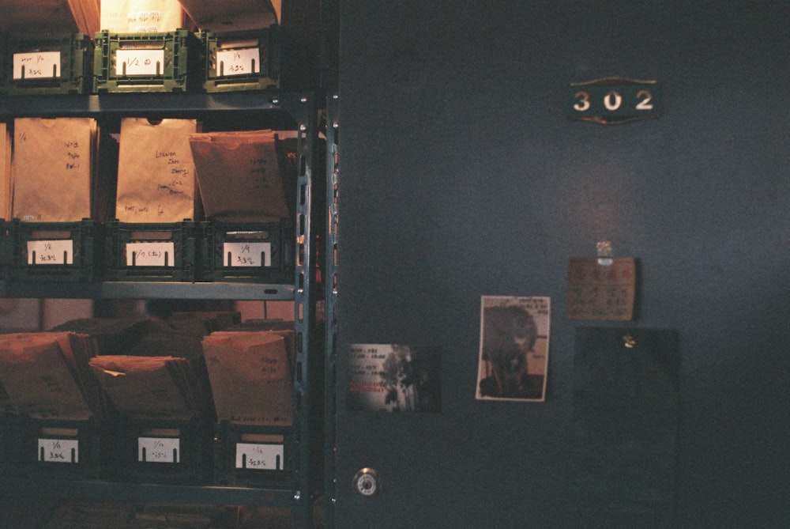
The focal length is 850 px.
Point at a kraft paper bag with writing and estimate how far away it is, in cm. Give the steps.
Pixel: (243, 176)
Edges: (189, 138), (292, 213)
Span in the image = sqrt((292 - 189)^2 + (213 - 138)^2) = 127 px
True span ≈ 21.7 cm
Distance = focal length * true span / span in the image = 850 * 21.7 / 127 = 145.2 cm
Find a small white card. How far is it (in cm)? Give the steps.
Pixel: (259, 456)
Edges: (236, 455), (282, 458)
Span in the image = sqrt((282 - 236)^2 + (458 - 455)^2) = 46 px
True span ≈ 7.9 cm
Distance = focal length * true span / span in the image = 850 * 7.9 / 46 = 146.0 cm
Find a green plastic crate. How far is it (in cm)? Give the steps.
Pixel: (147, 62)
Edges: (93, 63), (201, 61)
Span in the image = sqrt((201 - 93)^2 + (63 - 61)^2) = 108 px
True span ≈ 18.9 cm
Distance = focal length * true span / span in the image = 850 * 18.9 / 108 = 148.7 cm
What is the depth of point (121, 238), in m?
1.50
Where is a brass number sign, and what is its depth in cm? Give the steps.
Pixel: (615, 100)
Edges: (569, 102), (660, 99)
Span in the image = sqrt((660 - 569)^2 + (102 - 99)^2) = 91 px
True span ≈ 12.5 cm
Distance = focal length * true span / span in the image = 850 * 12.5 / 91 = 116.8 cm
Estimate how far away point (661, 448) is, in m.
1.16
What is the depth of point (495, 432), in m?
1.19
